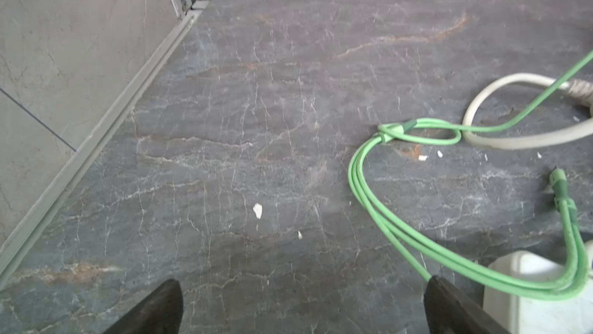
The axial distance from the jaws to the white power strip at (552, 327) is 0.8 cm.
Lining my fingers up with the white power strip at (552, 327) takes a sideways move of 11.9 cm to the right.
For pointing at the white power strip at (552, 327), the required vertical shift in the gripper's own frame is down.
